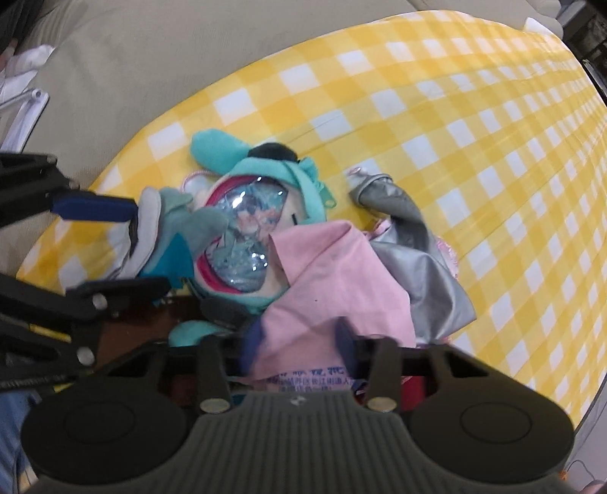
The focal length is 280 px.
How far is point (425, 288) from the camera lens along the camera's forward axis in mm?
167

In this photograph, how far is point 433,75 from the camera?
0.238 meters

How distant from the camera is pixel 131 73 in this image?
215mm

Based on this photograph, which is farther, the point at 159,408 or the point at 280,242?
the point at 280,242

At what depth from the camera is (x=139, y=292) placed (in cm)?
12.5

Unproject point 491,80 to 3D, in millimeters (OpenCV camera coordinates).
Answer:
(246, -226, 250)

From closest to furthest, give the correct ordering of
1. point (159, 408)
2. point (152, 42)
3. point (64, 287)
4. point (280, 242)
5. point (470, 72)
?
point (159, 408) → point (280, 242) → point (64, 287) → point (152, 42) → point (470, 72)

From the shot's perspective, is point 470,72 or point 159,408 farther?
point 470,72

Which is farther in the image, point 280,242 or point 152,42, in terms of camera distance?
point 152,42

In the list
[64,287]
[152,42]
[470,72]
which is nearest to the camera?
[64,287]

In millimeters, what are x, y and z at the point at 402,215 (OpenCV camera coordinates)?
(68, -27, 177)

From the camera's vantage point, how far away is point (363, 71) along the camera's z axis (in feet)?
0.744

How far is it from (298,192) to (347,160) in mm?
67

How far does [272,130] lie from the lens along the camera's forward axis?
213 millimetres

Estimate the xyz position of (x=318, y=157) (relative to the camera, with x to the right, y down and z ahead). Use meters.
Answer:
(0.015, -0.076, 0.213)

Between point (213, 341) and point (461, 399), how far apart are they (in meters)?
0.080

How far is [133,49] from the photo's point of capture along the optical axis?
0.217m

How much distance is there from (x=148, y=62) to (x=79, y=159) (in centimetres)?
12.4

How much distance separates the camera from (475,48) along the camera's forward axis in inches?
10.08

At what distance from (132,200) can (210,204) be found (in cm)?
5.3

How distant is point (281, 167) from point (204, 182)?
0.069m

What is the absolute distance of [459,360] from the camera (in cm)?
7.4

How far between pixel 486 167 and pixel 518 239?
79 mm
